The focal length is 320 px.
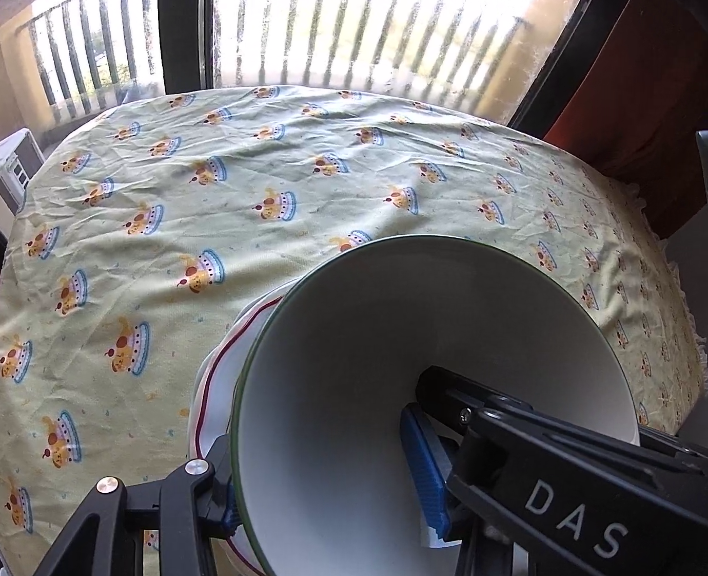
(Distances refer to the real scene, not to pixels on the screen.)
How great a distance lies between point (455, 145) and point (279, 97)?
24.7cm

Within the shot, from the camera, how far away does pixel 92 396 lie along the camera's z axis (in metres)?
0.148

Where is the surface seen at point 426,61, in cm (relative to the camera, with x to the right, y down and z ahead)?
(50.3, -153.9, 169.4)

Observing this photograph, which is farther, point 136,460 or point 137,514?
point 136,460

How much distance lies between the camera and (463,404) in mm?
95

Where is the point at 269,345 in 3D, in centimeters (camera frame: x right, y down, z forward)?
(-2.2, 1.5, 8.0)

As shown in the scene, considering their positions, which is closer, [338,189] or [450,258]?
[450,258]

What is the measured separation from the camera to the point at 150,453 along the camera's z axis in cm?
14.4

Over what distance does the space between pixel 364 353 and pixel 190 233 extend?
0.190 m

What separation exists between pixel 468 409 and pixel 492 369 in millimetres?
37

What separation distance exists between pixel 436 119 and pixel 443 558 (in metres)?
0.501

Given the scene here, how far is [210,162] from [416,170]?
0.216m

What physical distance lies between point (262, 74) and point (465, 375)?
2176 millimetres

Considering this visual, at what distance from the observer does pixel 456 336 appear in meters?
0.123

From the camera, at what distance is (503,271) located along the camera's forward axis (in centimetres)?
10.7

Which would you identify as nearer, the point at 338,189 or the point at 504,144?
the point at 338,189

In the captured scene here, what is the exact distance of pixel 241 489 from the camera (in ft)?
0.196

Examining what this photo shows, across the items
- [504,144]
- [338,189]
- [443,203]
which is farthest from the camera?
[504,144]

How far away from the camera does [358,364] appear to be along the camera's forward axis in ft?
0.372

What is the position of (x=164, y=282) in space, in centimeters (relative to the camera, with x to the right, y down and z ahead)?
(-13.7, -0.7, 20.1)

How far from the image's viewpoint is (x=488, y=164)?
39.2 cm

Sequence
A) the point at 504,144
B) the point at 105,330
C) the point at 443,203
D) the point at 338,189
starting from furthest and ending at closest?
the point at 504,144 → the point at 443,203 → the point at 338,189 → the point at 105,330

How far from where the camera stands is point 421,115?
41.5 cm
